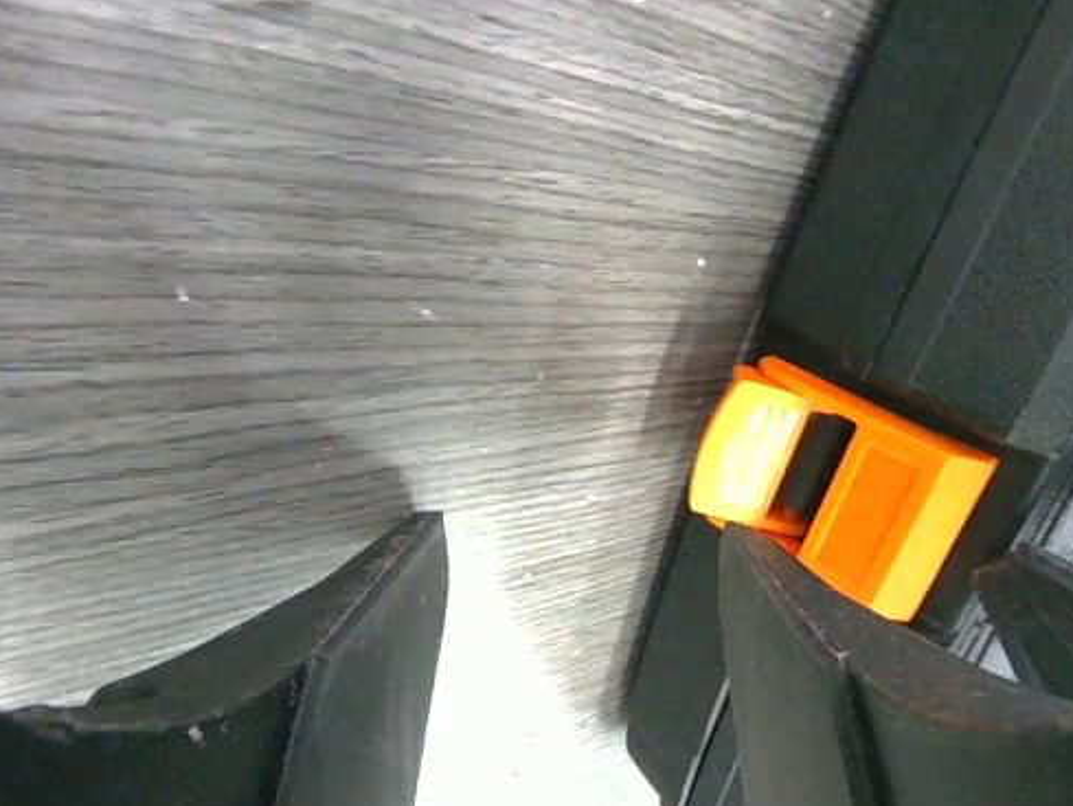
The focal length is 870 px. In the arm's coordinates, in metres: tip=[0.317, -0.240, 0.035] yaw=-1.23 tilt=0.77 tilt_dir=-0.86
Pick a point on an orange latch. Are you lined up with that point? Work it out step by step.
Orange latch: pixel (907, 486)
Going straight down, the gripper lands at: (509, 479)
Gap right in the picture ≈ 0.050 m
Gap up in the picture ≈ 0.003 m
Picture right, in the arm's axes = (cos(yaw), sin(yaw)) = (cos(-1.23), sin(-1.23)) = (0.334, -0.942)
Picture up, in the arm's axes = (-sin(yaw), cos(yaw)) = (0.942, 0.334)
Move = gap right · picture right + gap up · picture up = 0.050 · (0.334, -0.942) + 0.003 · (0.942, 0.334) = (0.020, -0.046) m
New position = tip + move = (0.317, -0.240) + (0.020, -0.046) = (0.337, -0.286) m
Length of the move = √(0.020² + (-0.046)²) = 0.050 m
Lined up (within 0.02 m)? 0.050 ≥ 0.02, so no
